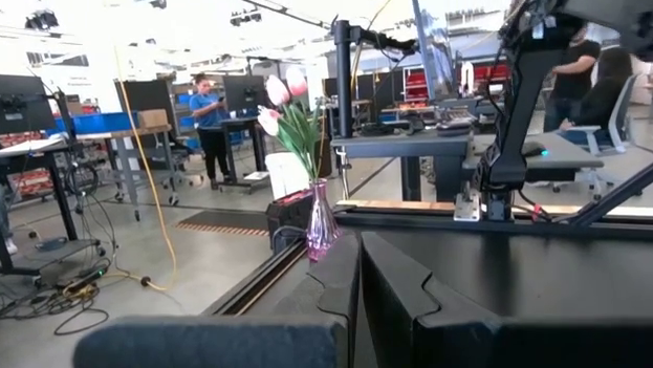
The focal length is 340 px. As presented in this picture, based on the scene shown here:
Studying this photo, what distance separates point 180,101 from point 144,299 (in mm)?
3757

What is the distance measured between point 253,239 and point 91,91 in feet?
14.410

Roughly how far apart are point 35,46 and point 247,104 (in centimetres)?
364.1

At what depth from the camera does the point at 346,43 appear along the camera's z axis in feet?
3.764

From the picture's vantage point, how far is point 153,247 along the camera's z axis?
2977mm

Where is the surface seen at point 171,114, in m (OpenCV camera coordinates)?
(-1.880, -0.838, 4.114)

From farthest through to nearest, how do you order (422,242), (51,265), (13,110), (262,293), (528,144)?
1. (51,265)
2. (13,110)
3. (528,144)
4. (422,242)
5. (262,293)

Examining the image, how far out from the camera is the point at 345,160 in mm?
1230

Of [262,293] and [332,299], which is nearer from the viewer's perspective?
[332,299]

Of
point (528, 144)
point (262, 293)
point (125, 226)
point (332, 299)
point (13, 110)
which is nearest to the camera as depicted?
point (332, 299)

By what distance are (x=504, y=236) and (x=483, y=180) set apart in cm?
11.4

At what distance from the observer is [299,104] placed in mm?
577

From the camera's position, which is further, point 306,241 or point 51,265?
point 51,265

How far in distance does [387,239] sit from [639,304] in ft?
1.266

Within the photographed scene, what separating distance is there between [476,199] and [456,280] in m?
0.331

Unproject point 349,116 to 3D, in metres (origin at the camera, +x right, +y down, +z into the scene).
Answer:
(0.082, -0.237, 1.205)

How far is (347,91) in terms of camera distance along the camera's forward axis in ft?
3.896

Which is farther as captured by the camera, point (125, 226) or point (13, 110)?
point (125, 226)

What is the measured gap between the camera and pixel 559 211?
2.247 feet

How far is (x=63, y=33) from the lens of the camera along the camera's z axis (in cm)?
507.5

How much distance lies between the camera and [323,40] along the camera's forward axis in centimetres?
516.6

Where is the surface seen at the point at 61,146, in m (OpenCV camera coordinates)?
(-2.032, -0.289, 2.590)

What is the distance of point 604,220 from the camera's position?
2.077 feet
